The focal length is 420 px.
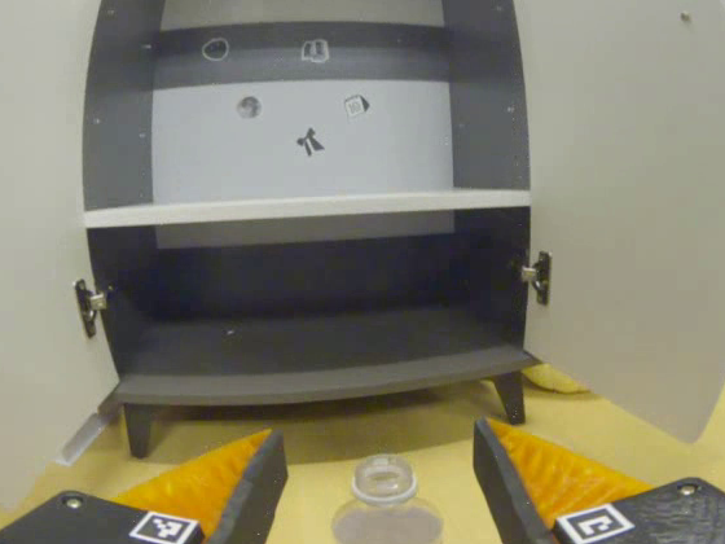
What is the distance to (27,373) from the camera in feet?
0.752

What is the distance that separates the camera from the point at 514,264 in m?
0.479

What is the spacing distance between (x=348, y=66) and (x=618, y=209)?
516 millimetres

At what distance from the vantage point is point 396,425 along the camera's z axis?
52.5 centimetres

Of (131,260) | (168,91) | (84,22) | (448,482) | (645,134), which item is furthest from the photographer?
(168,91)

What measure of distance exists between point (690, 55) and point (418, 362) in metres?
0.435

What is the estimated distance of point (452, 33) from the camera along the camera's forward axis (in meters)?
0.577

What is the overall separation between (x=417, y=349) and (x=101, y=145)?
18.55 inches

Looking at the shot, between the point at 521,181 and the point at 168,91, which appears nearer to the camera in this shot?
the point at 521,181

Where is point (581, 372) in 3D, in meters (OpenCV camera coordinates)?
(0.211, 0.117, 0.354)

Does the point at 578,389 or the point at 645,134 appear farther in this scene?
the point at 578,389

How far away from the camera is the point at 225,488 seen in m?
0.108

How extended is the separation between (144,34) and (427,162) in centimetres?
53.0

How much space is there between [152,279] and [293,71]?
0.435 meters

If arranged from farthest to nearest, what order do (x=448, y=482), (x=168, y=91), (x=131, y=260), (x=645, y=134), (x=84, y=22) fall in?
1. (x=168, y=91)
2. (x=131, y=260)
3. (x=448, y=482)
4. (x=84, y=22)
5. (x=645, y=134)

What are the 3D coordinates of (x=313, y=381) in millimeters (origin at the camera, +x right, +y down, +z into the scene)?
(-52, 136, 436)

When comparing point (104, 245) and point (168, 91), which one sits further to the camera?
point (168, 91)

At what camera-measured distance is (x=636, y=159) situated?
10.19 inches

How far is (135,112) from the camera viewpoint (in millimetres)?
487

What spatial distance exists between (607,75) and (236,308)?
24.04 inches

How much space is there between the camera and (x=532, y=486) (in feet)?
0.330

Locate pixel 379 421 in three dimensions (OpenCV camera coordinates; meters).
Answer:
(0.023, 0.233, 0.532)

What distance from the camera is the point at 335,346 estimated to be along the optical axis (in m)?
0.523
